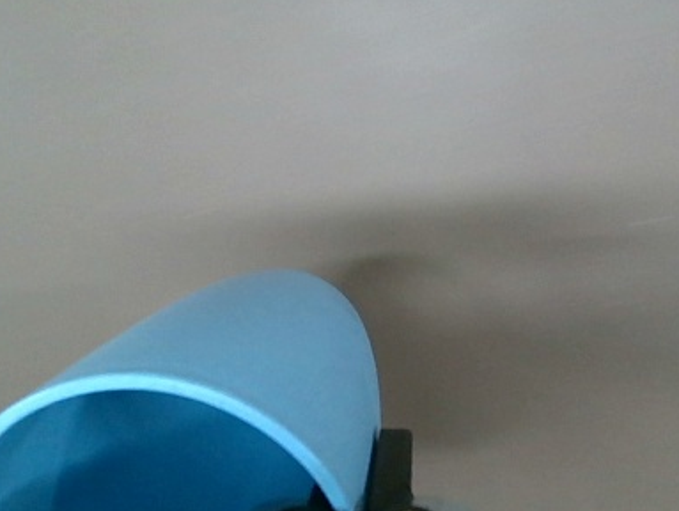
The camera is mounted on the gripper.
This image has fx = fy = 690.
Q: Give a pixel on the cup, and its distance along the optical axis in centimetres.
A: (x=178, y=462), 19.2 centimetres
